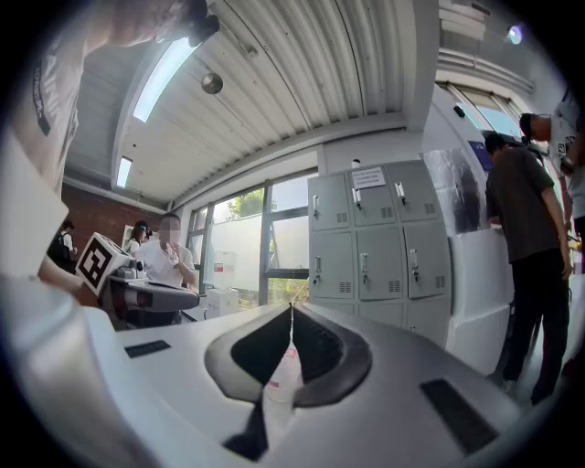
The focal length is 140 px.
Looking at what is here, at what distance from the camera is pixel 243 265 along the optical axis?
6.996 ft

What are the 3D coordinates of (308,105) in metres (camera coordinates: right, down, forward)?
(0.178, -1.557, 1.313)

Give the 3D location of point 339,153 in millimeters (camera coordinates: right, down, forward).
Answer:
(569, -1004, 1529)

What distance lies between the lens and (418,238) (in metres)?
0.657

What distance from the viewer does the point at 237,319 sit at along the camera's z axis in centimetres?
7.6

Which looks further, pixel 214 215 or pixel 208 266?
pixel 214 215

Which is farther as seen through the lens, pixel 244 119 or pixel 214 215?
pixel 214 215

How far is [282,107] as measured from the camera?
4.386 ft

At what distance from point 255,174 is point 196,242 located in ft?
7.328

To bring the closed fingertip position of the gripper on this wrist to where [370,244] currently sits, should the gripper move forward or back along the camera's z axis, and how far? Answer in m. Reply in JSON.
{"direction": "forward", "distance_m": 0.671}

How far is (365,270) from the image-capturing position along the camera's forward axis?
0.755 meters

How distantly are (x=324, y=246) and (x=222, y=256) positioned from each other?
1271 mm

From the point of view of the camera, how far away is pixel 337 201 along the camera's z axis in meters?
0.929

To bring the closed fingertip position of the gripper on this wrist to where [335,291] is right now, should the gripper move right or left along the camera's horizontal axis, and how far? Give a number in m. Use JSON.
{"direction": "right", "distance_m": 0.264}

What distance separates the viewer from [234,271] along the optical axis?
5.310 ft

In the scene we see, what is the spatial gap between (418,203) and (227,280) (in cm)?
193.3

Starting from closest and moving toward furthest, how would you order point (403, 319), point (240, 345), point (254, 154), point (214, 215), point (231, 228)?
1. point (240, 345)
2. point (403, 319)
3. point (254, 154)
4. point (231, 228)
5. point (214, 215)

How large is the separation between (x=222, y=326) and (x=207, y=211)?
11.435 feet

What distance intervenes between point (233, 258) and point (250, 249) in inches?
20.21

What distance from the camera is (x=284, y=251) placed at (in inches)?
75.26

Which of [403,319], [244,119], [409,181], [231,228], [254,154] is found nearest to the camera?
[403,319]

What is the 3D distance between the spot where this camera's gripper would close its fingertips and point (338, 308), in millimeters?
830

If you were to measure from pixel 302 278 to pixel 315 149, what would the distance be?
1692mm

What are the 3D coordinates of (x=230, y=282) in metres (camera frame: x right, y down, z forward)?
(-0.770, 0.602, 1.551)

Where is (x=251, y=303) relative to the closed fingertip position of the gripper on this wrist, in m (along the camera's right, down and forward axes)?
(-0.629, 0.998, 1.810)

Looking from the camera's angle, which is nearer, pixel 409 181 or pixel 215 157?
pixel 409 181

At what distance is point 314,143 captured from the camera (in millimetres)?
1660
